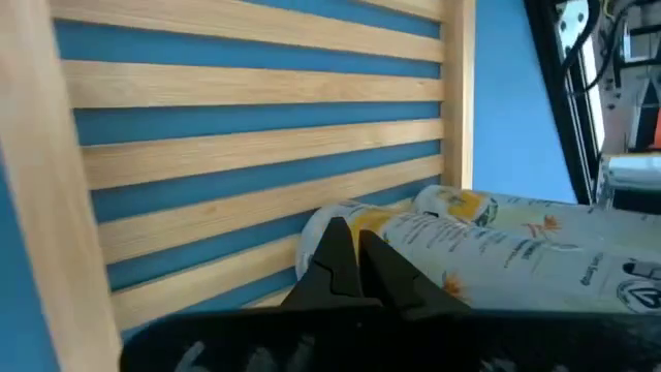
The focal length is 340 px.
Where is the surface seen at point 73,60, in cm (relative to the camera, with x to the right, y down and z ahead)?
(-8.2, -4.0, 10.3)

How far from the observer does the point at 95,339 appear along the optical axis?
101mm

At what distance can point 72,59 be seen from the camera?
4.05 inches

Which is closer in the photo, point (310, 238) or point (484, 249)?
point (484, 249)

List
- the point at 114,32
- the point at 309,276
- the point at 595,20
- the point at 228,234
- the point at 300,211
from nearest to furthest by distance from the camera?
the point at 309,276 → the point at 114,32 → the point at 228,234 → the point at 300,211 → the point at 595,20

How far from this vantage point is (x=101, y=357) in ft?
0.336

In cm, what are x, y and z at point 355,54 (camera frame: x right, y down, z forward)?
(1.1, -7.3, 18.4)

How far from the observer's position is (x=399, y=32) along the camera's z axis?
0.204m

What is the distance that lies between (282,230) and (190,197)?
4.8 centimetres

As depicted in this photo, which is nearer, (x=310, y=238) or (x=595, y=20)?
(x=310, y=238)

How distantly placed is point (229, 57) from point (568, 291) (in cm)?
14.9

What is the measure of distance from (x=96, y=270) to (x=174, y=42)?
0.272 feet

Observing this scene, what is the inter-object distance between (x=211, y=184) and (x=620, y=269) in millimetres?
148

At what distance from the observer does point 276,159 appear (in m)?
0.157

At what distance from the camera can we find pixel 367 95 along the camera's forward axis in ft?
0.628

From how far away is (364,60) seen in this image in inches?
7.42

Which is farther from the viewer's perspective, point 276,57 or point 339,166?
point 339,166

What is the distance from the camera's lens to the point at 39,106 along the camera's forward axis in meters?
0.088

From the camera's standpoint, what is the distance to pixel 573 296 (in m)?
0.102

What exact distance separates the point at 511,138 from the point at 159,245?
13.33 inches

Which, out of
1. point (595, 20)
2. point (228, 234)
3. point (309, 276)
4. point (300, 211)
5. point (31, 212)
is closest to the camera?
point (309, 276)

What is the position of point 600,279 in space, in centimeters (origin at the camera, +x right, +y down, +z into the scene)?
(8.3, 2.9, 10.3)

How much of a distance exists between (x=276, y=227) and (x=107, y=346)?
7.9cm
